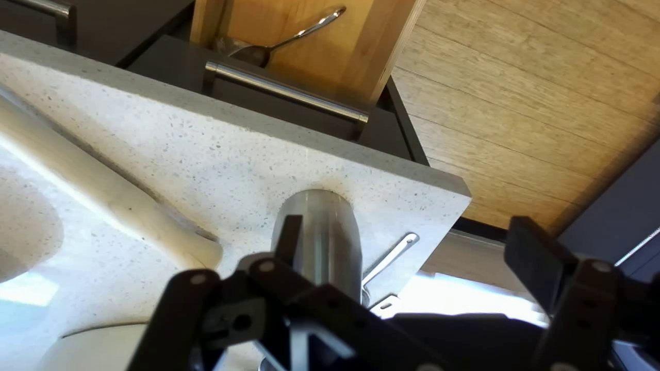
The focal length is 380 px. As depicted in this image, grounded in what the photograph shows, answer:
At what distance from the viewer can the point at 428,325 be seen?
92 millimetres

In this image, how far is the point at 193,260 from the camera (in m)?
0.366

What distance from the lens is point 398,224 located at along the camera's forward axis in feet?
1.311

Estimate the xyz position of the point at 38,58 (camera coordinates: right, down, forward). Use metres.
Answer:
(-0.226, -0.099, 0.291)

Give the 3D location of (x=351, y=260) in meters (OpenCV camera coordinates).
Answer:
(0.016, 0.061, 0.312)

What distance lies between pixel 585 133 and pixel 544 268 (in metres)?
1.487

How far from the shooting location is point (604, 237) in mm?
1347

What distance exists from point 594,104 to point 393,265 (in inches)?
48.67

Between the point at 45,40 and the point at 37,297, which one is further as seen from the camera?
the point at 37,297

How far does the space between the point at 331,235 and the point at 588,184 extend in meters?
1.536

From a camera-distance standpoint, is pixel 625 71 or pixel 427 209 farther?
pixel 625 71

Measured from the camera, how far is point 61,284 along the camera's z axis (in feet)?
1.420

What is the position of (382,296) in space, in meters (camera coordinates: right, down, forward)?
(0.063, 0.137, 0.475)

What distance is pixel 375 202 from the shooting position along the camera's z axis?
380 millimetres

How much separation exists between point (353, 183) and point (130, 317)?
340 mm

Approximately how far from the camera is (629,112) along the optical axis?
1.303 m

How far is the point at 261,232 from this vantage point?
0.399m

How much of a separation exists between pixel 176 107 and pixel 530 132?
132.8cm

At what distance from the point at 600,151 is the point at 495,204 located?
1.337ft

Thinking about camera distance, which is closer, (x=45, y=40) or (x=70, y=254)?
(x=45, y=40)

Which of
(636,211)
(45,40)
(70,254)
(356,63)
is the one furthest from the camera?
(636,211)

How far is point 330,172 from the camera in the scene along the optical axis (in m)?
0.358

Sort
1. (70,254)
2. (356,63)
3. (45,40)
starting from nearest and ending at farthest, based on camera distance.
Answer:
1. (45,40)
2. (70,254)
3. (356,63)
